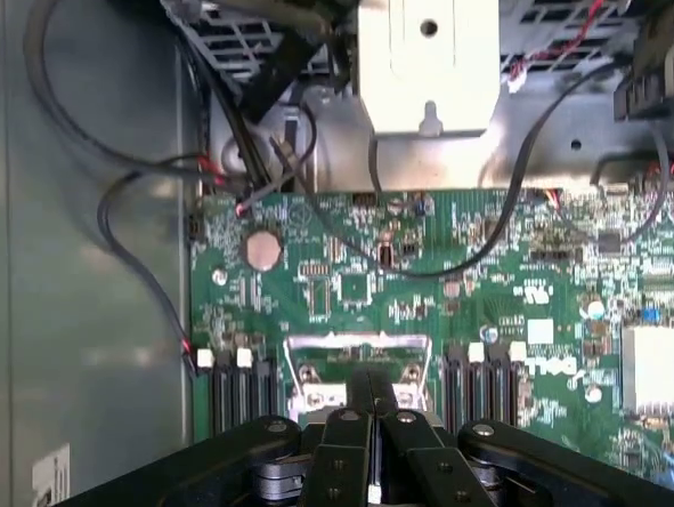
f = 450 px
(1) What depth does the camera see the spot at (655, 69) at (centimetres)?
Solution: ~16.4 cm.
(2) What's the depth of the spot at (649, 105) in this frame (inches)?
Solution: ~6.6 in.
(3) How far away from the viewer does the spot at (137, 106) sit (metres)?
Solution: ~0.197 m.
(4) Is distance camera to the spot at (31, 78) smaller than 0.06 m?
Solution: Nope.
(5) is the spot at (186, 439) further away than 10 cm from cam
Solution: Yep.
